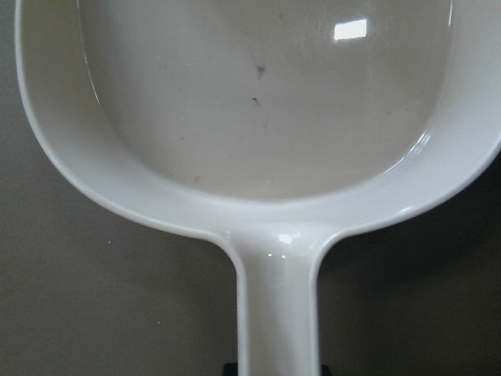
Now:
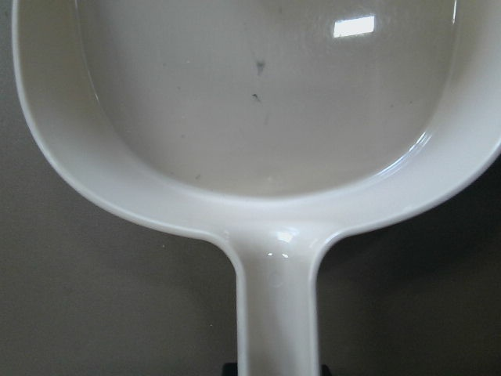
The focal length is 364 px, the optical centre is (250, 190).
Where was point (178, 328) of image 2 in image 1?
[122, 326]
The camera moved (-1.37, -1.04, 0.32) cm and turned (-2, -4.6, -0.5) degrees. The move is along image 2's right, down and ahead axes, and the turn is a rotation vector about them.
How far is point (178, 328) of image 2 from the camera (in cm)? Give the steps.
In image 1: (122, 326)
Lens distortion: small
With the camera's turn undone = (122, 326) rotated by (2, 4.6, 0.5) degrees = (154, 308)
Parallax in x = 154 - 178 = -24 px
Pixels from centre = 154 - 250 = -96 px
Depth = (focal length × move right - pixels from centre × move ahead) / parallax = (364 × (-1.37) - (-96) × 0.32) / (-24) = (-498.68 - (-30.72)) / (-24) = -467.96 / (-24) = 19.5 cm
